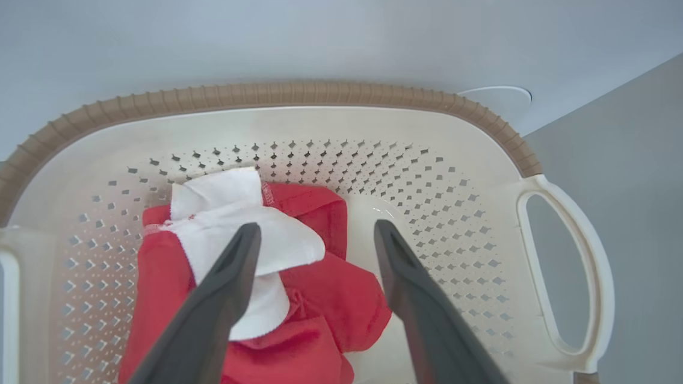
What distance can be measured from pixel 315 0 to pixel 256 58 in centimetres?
5.2

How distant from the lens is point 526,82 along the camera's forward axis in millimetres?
258

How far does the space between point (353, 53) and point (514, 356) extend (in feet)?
0.675

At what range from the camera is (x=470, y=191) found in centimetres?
19.7

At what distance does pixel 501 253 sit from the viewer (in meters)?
0.180

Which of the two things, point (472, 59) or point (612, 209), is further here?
point (612, 209)

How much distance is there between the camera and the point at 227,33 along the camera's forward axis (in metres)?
0.155

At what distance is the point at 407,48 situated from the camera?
0.192 metres

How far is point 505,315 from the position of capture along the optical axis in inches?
6.91

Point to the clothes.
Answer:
(302,354)

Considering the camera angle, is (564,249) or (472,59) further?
(564,249)

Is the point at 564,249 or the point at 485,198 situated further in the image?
the point at 564,249

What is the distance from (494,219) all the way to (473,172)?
3.3 centimetres

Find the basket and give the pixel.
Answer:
(278, 96)

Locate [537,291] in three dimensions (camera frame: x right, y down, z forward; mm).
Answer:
(107, 55, 161)

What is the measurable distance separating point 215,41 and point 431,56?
0.138 metres

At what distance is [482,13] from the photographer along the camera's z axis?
170 mm

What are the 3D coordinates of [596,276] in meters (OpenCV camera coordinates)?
(0.115, 0.038, 0.132)

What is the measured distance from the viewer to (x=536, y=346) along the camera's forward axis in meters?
0.158
